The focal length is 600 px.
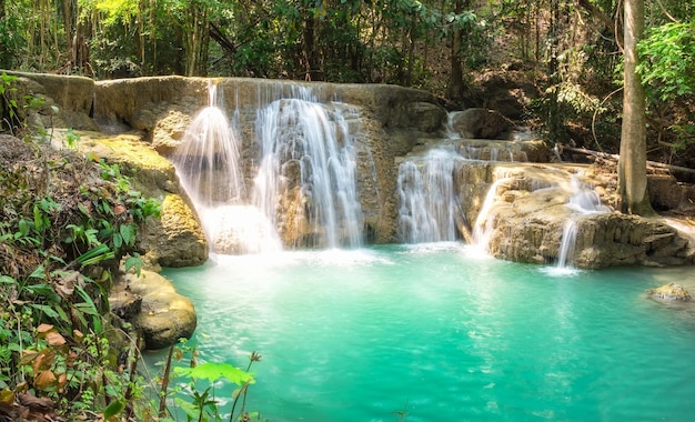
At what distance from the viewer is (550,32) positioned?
15211mm

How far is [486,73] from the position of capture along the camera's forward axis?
17.1m

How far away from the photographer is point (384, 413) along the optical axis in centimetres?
442

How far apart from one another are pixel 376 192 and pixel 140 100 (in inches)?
185

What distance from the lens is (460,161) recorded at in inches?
463

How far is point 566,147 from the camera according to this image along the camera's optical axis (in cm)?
1420

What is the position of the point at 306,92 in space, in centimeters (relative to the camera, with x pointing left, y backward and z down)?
(81, -1187, -235)

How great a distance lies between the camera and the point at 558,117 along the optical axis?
14125 millimetres

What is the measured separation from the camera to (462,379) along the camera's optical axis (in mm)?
5105

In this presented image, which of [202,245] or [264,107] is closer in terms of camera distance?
[202,245]

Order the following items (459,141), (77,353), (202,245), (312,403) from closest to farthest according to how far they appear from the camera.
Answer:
(77,353)
(312,403)
(202,245)
(459,141)

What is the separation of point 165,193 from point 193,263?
118 cm

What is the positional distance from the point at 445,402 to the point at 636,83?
835 cm

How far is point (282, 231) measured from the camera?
10.7 metres

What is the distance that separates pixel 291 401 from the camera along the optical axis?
15.0 feet

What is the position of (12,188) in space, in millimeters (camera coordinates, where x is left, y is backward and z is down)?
(1980, -3533, -135)

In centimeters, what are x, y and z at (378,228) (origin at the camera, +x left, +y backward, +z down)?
(-58, -1135, 33)

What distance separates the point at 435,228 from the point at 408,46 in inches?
326

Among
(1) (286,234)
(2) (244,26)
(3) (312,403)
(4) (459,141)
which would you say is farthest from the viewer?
(2) (244,26)

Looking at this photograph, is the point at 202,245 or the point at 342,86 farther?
the point at 342,86

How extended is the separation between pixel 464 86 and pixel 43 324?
15121 millimetres

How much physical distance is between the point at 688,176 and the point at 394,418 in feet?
36.6
